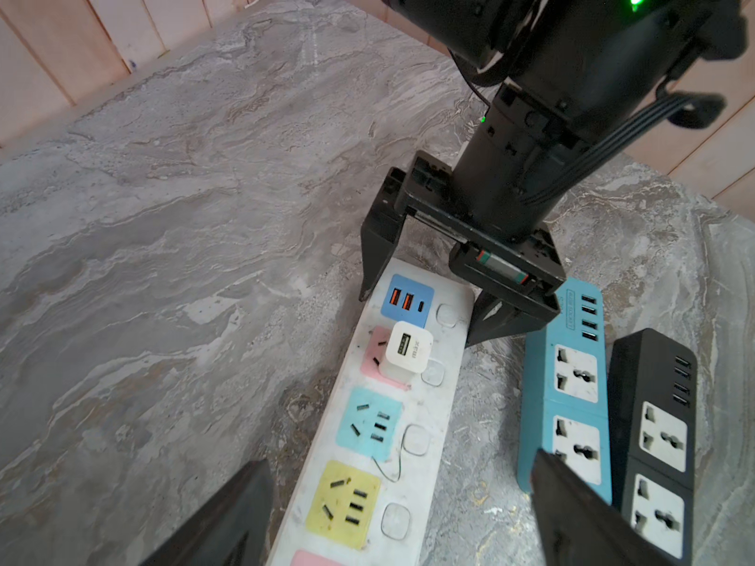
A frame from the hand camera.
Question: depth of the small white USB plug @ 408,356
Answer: 19.2 centimetres

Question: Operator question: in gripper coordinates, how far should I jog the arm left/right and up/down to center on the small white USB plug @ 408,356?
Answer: 0.4 centimetres right and 3.3 centimetres down

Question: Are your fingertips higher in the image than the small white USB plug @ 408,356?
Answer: no

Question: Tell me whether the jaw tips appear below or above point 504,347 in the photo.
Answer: below

